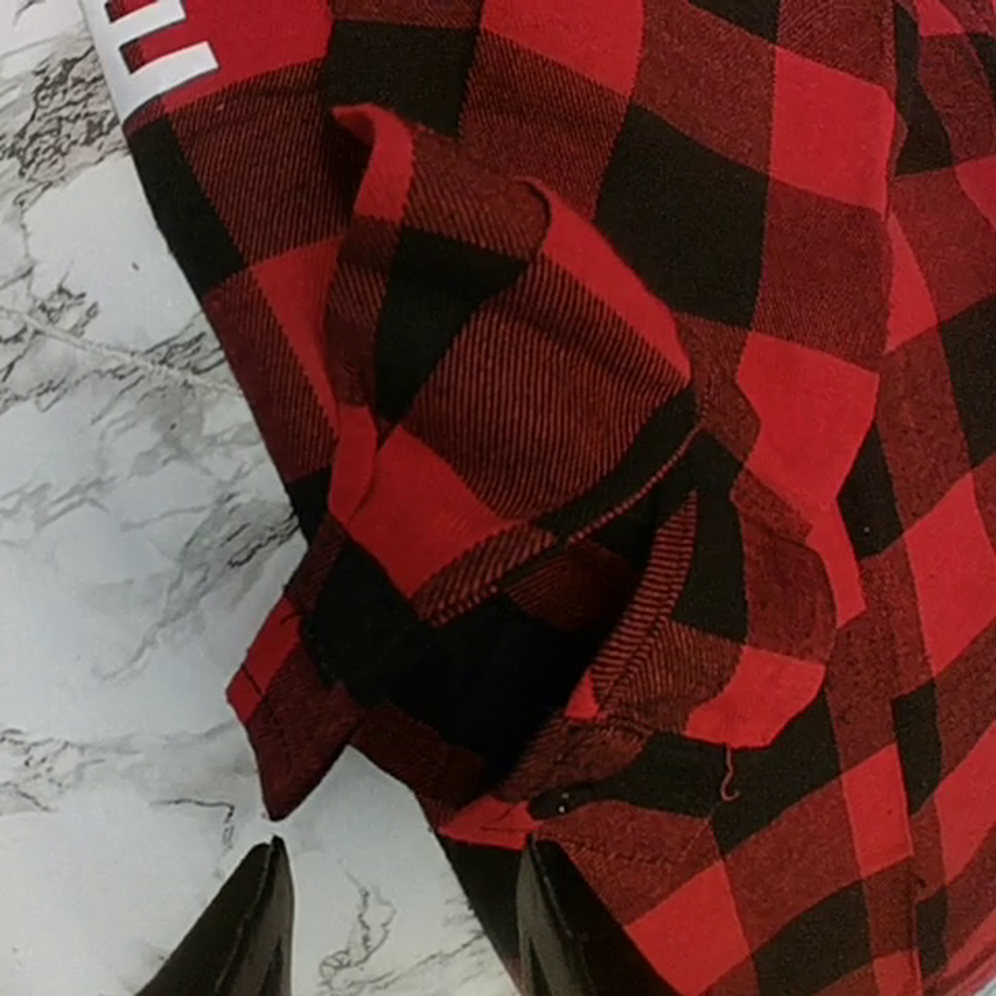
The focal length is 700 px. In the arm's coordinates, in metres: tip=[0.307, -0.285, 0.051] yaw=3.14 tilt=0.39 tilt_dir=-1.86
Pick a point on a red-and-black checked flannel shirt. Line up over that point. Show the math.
Red-and-black checked flannel shirt: pixel (627, 312)
Where the gripper would land: (383, 772)
Error right in the picture ≈ 0.035 m
Error up in the picture ≈ 0.081 m
Picture right, in the arm's axes = (cos(yaw), sin(yaw)) = (cos(3.14), sin(3.14)) = (-1.000, 0.002)
Picture up, in the arm's axes = (-sin(yaw), cos(yaw)) = (-0.002, -1.000)
Move = error right × picture right + error up × picture up = 0.035 × (-1.000, 0.002) + 0.081 × (-0.002, -1.000) = (-0.035, -0.081) m
Goal = tip + move = (0.307, -0.285) + (-0.035, -0.081) = (0.272, -0.366) m
Distance to move = √((-0.035)² + (-0.081)²) = 0.088 m
Lined up already (within 0.02 m)? 0.088 ≥ 0.02, so no
